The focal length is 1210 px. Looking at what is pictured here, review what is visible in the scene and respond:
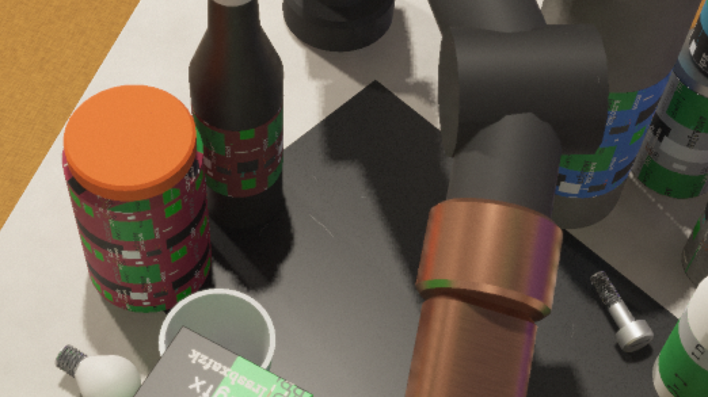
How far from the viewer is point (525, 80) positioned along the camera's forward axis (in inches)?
23.33

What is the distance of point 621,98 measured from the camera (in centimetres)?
74.0

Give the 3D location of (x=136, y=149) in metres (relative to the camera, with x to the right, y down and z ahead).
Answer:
(-0.127, -0.028, 0.701)

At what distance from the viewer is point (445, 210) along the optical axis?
58.6cm

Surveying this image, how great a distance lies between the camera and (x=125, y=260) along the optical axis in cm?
74.7

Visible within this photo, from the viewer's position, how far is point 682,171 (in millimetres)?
853

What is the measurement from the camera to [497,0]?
613mm

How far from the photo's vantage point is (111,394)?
742 mm

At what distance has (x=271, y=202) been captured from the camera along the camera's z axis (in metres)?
0.84

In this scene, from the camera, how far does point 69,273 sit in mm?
824
